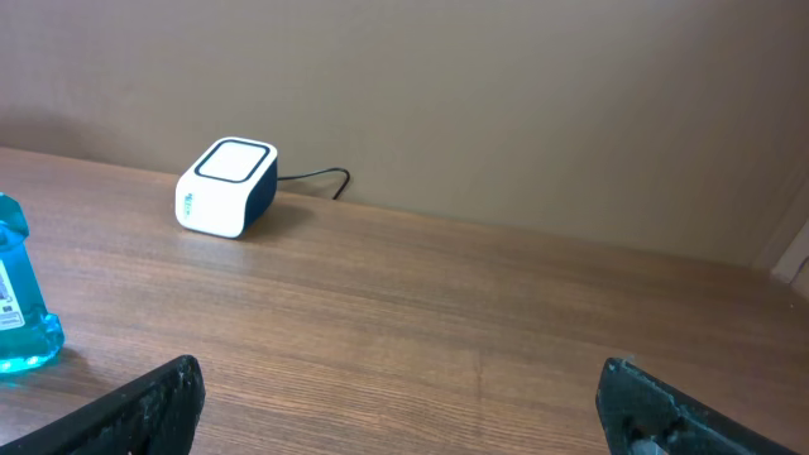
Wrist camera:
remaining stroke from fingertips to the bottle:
151 mm.
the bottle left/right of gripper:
Left.
